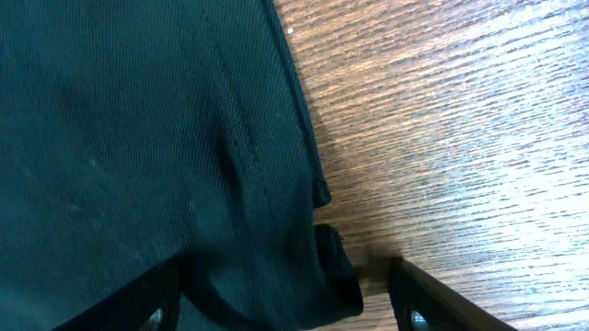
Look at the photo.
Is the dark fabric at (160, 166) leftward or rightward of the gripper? Left.
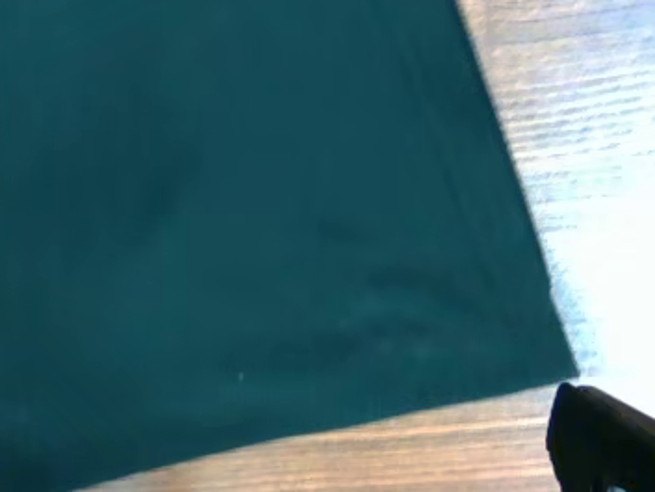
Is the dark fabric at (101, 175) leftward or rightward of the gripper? Left.
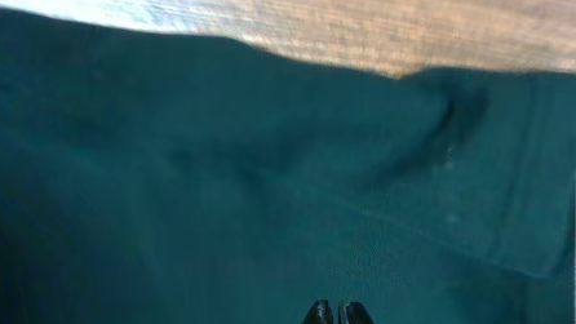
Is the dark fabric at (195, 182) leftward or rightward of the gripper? Left.
